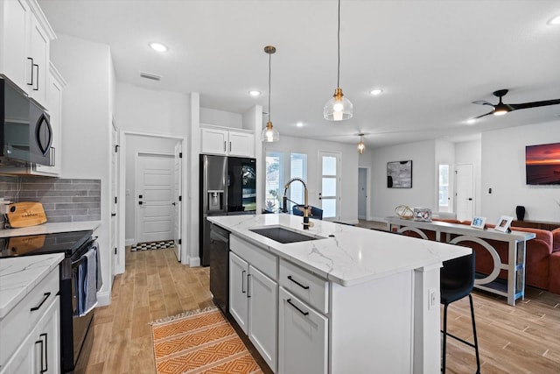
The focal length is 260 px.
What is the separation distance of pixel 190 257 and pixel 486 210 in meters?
6.66

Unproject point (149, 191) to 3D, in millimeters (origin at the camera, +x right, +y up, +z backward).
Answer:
(-2837, -95, -5594)

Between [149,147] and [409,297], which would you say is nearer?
[409,297]

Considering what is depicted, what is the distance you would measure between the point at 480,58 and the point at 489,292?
267 cm

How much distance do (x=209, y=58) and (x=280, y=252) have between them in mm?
2493

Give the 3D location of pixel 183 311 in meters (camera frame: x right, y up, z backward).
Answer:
(-0.99, -1.27, -2.63)

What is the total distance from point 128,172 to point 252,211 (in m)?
2.94

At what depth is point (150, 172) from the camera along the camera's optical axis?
18.4 ft

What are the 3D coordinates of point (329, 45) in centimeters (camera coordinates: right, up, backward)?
(50, 144, -262)

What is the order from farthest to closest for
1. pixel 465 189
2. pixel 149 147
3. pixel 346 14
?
pixel 465 189
pixel 149 147
pixel 346 14

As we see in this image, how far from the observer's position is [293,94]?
404cm

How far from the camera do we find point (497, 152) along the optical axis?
5.97 m

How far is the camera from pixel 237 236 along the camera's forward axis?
2.15 m

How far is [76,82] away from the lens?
2.63 metres

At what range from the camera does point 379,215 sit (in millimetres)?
9156

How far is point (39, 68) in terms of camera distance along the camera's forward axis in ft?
6.09

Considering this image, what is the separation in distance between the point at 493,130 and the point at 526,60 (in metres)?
3.93

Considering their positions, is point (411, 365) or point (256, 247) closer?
point (411, 365)

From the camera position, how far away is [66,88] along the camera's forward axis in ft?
8.48

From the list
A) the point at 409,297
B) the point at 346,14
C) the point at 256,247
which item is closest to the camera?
the point at 409,297

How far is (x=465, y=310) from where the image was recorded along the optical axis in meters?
2.65

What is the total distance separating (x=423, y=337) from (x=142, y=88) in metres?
4.33

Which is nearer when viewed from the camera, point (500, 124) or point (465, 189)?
point (500, 124)
